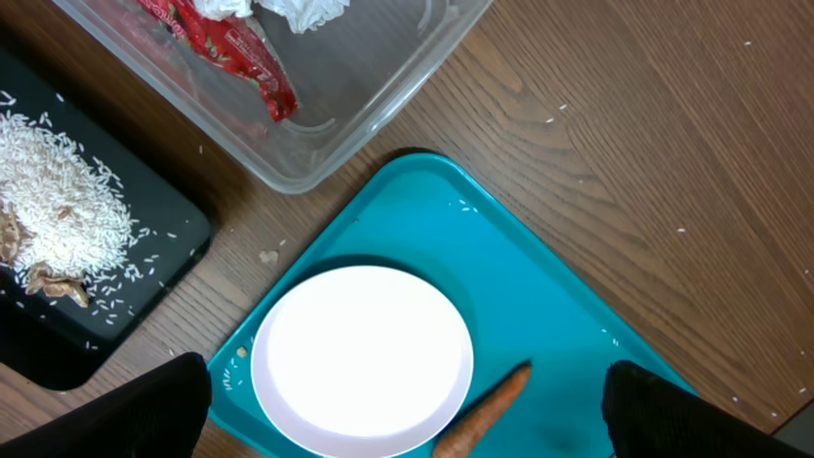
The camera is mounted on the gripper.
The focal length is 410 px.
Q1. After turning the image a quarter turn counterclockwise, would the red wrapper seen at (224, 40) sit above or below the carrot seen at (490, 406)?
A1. below

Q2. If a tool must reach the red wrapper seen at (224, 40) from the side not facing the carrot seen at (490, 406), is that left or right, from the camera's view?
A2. left

